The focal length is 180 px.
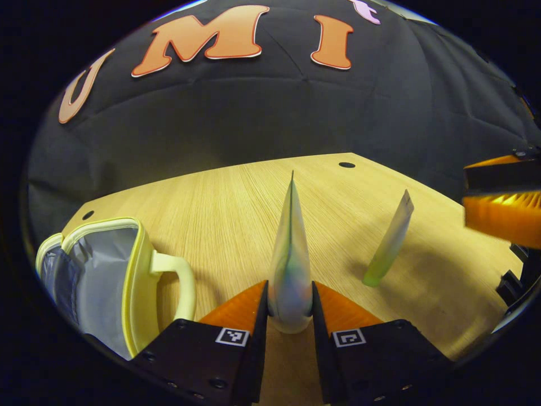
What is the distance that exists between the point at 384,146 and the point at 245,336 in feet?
2.659

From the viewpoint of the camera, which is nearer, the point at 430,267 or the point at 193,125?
the point at 430,267

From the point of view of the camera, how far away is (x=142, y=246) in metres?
0.166

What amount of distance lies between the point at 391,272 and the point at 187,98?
0.616 m

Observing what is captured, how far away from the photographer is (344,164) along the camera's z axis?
531 millimetres

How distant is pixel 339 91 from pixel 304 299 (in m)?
0.649

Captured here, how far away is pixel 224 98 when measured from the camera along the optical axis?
0.419 m

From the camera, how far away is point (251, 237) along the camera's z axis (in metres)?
0.268

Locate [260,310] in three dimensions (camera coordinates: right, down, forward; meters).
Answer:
(-0.008, 0.076, 0.095)

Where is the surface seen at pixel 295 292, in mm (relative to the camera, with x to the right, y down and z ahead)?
(14, 67, 103)

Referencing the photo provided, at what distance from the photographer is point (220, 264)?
0.223 m

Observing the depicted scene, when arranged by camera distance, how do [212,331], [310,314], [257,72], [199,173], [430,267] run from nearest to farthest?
[212,331] < [310,314] < [430,267] < [257,72] < [199,173]

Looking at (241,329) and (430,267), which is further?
(430,267)

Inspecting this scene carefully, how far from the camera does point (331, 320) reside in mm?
78

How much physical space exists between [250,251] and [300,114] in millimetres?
485

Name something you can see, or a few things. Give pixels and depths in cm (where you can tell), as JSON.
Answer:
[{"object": "tube", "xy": [290, 265]}, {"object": "worktop", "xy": [247, 197], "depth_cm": 38.1}]

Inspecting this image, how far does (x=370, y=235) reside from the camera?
24.3 centimetres

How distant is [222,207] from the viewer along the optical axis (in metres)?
0.353
